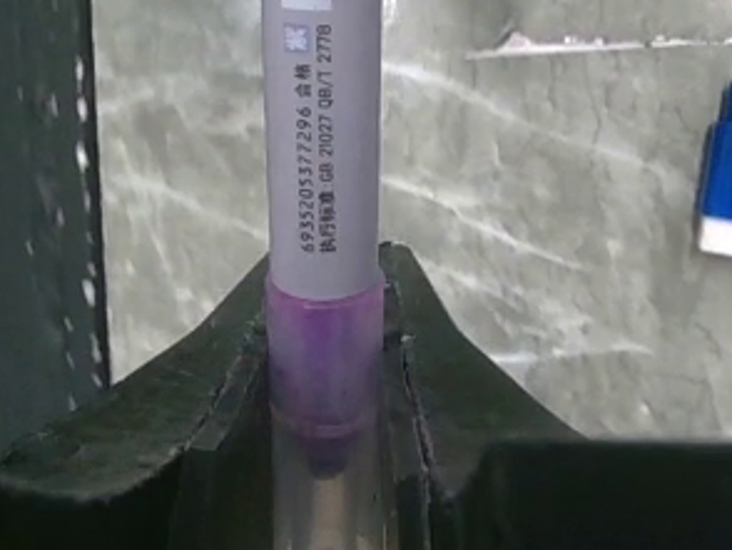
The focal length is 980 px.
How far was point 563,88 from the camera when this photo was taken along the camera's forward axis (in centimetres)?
24.4

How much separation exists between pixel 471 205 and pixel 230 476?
0.18m

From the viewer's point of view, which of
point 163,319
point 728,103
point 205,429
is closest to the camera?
point 205,429

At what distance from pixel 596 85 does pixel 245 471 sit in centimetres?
18.0

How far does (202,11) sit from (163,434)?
20.1cm

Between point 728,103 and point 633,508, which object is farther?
point 728,103

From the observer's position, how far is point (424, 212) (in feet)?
0.84

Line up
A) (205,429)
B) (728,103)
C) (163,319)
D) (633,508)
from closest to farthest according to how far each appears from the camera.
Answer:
1. (633,508)
2. (205,429)
3. (728,103)
4. (163,319)

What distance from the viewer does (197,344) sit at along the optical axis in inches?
4.09

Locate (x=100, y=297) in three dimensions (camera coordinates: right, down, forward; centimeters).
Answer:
(-7.6, 0.6, 28.3)

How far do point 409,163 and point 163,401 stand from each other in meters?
0.17

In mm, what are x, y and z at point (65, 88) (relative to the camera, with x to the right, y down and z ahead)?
(-85, -53, 273)

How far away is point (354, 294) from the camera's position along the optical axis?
0.10 meters

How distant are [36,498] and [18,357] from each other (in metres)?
0.26

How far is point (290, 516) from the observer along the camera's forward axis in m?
0.11

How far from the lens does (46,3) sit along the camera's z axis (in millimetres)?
270

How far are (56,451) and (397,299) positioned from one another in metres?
0.05

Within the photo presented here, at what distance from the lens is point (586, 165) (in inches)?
9.68

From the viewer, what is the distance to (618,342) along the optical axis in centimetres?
25.2

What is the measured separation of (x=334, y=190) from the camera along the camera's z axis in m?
0.09

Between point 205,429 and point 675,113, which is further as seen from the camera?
point 675,113

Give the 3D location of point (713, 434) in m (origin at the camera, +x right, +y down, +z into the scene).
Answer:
(0.088, 0.040, 0.255)

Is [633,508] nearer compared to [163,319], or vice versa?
[633,508]
